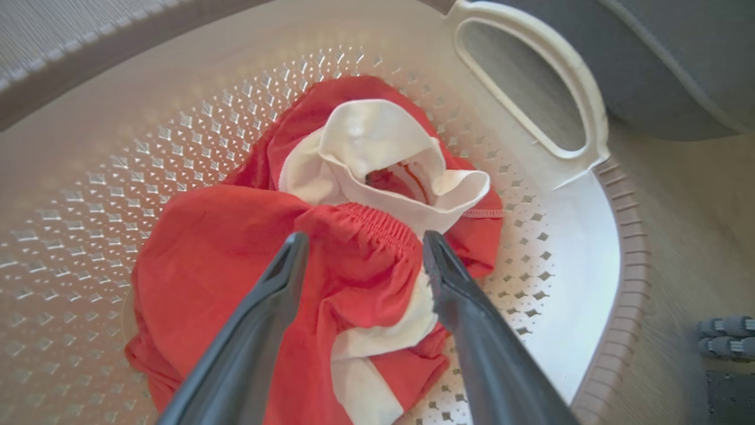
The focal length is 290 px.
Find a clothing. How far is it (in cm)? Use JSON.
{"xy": [224, 260], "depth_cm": 14.4}
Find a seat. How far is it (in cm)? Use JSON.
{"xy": [678, 59], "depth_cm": 24.8}
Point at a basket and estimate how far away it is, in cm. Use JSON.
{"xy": [89, 195], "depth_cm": 13.1}
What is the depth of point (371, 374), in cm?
14.8
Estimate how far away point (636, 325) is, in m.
0.117
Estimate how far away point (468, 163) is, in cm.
19.9
